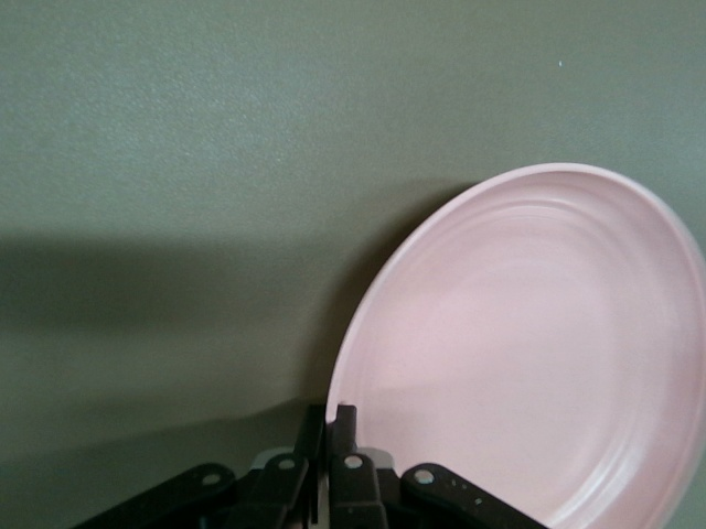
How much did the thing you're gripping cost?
Can't tell from the photo.
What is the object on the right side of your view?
A pale pink plate.
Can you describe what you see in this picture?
A black gripper is holding the rim of a round, pale pink plate against a plain grey-green surface with dark shadows on the left.
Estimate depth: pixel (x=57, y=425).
About 0.132 m.
